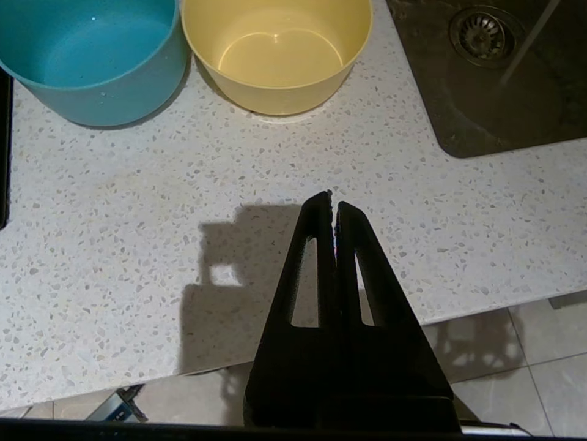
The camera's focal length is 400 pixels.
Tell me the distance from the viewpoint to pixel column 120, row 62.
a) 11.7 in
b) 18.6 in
a
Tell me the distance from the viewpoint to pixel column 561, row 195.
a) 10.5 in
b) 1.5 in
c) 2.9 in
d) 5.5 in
a
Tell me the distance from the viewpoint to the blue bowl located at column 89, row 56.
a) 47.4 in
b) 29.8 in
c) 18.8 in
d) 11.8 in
d
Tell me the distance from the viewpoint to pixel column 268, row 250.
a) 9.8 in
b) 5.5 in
a
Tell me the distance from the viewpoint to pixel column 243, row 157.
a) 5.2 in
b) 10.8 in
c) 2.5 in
b
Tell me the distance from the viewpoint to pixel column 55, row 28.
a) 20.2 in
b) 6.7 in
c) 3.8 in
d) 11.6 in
d
